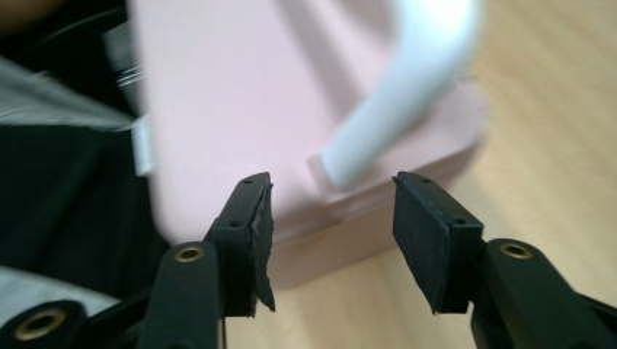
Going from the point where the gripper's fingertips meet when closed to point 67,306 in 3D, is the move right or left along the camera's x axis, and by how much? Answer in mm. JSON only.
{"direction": "left", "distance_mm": 52}

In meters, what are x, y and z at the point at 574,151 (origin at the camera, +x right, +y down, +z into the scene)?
(0.232, -0.019, 0.273)

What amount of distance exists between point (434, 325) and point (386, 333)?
0.04 meters

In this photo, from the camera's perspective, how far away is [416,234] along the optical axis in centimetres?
8.4

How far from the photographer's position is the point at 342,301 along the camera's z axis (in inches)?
9.59

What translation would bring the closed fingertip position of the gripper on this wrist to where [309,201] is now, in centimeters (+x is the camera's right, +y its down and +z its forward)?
(-0.8, 0.6, 3.7)

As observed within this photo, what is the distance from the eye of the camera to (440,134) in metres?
0.14

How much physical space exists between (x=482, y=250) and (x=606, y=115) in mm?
324

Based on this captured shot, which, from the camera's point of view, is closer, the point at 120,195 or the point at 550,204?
the point at 550,204

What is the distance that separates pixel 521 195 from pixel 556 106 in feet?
0.34

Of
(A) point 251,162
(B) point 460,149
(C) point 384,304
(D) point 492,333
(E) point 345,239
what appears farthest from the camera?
(C) point 384,304

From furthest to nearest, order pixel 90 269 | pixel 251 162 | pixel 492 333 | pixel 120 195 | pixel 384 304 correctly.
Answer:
pixel 120 195 → pixel 90 269 → pixel 384 304 → pixel 251 162 → pixel 492 333

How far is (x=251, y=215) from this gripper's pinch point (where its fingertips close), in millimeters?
42

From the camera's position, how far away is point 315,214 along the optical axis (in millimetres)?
152

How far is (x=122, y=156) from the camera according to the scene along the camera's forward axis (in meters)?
0.33

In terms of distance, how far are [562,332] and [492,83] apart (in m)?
0.33

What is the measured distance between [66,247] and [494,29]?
0.47m

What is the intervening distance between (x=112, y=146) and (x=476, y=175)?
357 millimetres

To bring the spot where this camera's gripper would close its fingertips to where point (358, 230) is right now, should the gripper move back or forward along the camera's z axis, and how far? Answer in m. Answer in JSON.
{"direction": "forward", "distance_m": 0.068}

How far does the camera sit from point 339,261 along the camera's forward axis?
23.0 cm

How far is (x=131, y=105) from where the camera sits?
0.38 m

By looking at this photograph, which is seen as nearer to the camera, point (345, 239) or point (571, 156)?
point (345, 239)

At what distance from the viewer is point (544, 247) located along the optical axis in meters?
0.24

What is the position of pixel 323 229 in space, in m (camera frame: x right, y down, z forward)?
(0.008, 0.028, 0.162)

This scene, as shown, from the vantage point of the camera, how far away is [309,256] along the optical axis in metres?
0.20

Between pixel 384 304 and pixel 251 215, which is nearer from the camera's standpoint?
pixel 251 215

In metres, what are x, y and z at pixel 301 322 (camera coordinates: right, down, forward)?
(-0.005, 0.113, 0.241)
